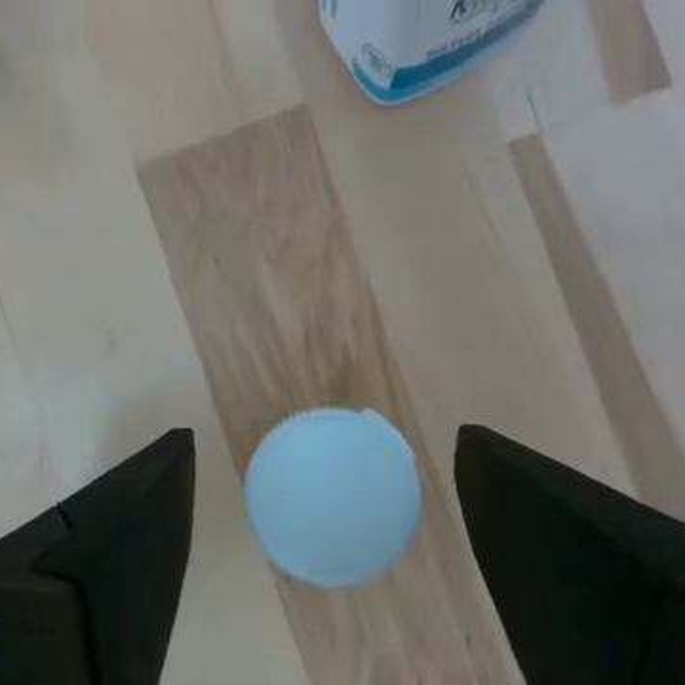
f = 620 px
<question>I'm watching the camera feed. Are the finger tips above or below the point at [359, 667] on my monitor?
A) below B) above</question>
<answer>B</answer>
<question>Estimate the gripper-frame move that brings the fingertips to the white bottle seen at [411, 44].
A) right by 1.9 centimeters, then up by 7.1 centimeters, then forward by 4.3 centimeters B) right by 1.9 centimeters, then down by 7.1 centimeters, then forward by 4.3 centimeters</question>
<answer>A</answer>
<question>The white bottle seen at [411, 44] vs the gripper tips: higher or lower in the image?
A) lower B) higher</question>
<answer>B</answer>
